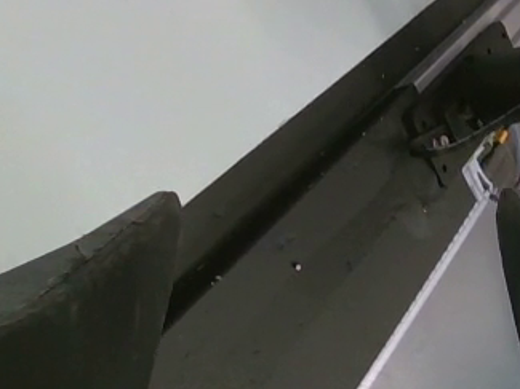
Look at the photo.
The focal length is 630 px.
my fingertips and the black strip seen at (308, 268): how far apart? Roughly is fine.
The black strip seen at (308, 268) is 234 mm away.
